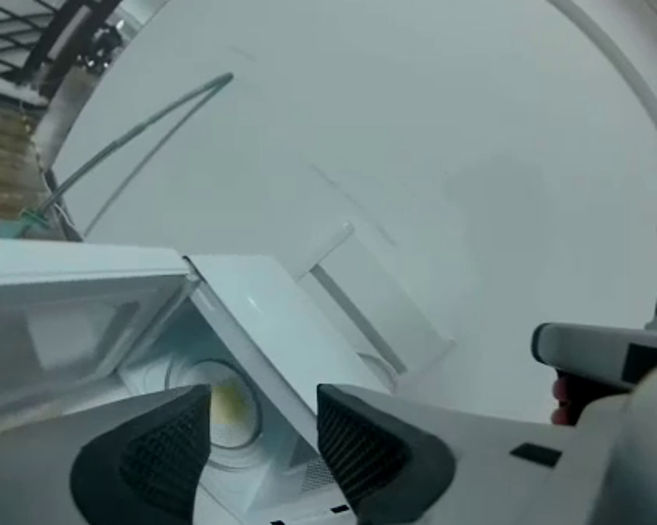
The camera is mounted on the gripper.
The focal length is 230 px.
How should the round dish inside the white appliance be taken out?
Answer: Grip it gently by the rim and keep it level so that whatever is on it doesn't spill.
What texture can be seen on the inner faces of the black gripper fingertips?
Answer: They have a ridged, grid-like texture.
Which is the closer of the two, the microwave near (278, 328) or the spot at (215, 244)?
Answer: The microwave near (278, 328).
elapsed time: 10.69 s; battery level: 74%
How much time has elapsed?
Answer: The elapsed time is 10.69 s.
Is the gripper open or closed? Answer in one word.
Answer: Open
